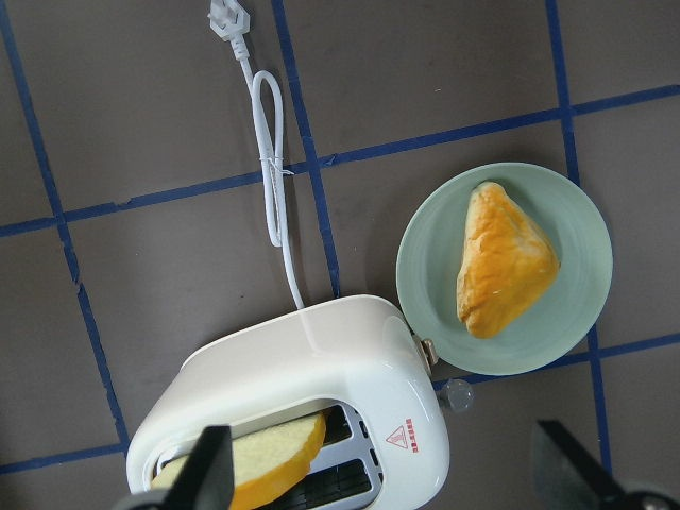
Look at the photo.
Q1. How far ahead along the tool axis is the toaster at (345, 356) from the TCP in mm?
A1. 176

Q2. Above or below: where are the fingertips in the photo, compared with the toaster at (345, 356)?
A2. Below

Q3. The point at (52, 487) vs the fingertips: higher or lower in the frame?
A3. Lower

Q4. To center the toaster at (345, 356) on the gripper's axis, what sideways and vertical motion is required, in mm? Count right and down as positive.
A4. [-10, 28]

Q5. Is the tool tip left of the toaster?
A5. Nope

